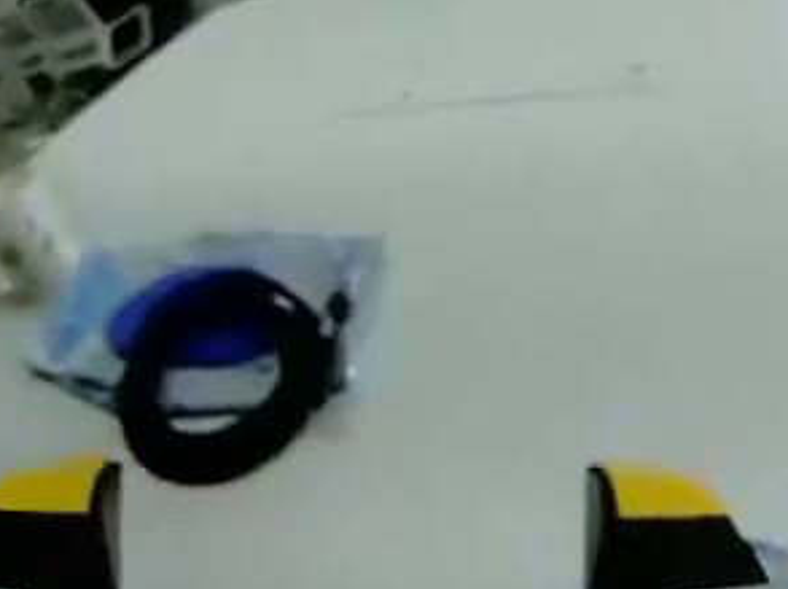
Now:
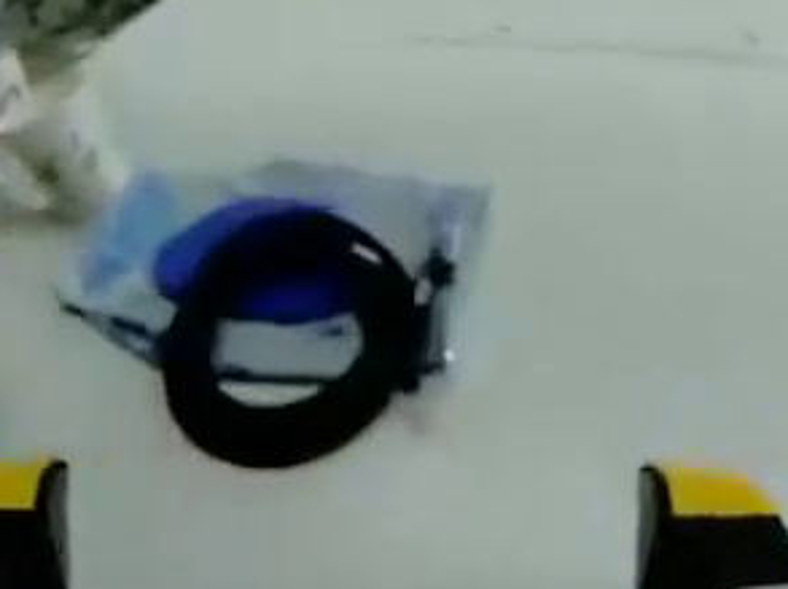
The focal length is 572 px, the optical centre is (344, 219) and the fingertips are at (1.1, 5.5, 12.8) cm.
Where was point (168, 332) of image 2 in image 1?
[122, 383]
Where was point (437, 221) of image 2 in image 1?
[340, 269]
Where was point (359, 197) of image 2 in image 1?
[274, 255]
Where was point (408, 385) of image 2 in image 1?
[318, 403]
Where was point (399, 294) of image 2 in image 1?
[309, 332]
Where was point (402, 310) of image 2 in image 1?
[312, 345]
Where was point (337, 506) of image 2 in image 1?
[267, 515]
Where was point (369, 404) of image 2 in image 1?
[290, 423]
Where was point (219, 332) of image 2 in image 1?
[164, 378]
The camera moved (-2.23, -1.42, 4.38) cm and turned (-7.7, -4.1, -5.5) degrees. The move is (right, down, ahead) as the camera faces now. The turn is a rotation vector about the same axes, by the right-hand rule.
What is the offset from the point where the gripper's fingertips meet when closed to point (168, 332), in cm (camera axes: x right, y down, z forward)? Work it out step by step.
In image 1: (122, 383)
Lens distortion: too large to triangulate
Estimated depth ≈ 24.3 cm
Right of the camera ≈ -7.9 cm
Down from the camera ≈ 5.0 cm
Offset = (right, down, depth) − fingertips = (-7.9, 5.0, 24.3) − (1.1, 5.5, 12.8) = (-9.0, -0.5, 11.5) cm
Would the fingertips close on that exact spot? no
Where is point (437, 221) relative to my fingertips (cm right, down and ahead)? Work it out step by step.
In image 1: (340, 269)
Lens distortion: small
Without the rotation = (340, 269) rotated by (7.7, 4.1, 5.5) degrees = (380, 193)
Parallax in x = 380 − 437 = -57 px
Pixels from centre = 380 − 344 = 36 px
Depth = (focal length × move right − pixels from centre × move ahead) ÷ parallax = (572 × (-2.23) − 36 × 4.38) ÷ (-57) = (-1275.56 − 157.68) ÷ (-57) = -1433.24 ÷ (-57) = 25.1 cm
Right of the camera = (x − centre x) × depth ÷ focal length = (437 − 344) × 25.1 ÷ 572 = 4.1 cm
Down from the camera = (y − centre y) × depth ÷ focal length = (221 − 219) × 25.1 ÷ 572 = 0.1 cm
Offset = (right, down, depth) − fingertips = (4.1, 0.1, 25.1) − (1.1, 5.5, 12.8) = (3.0, -5.4, 12.3) cm
Would the fingertips close on that exact spot? no
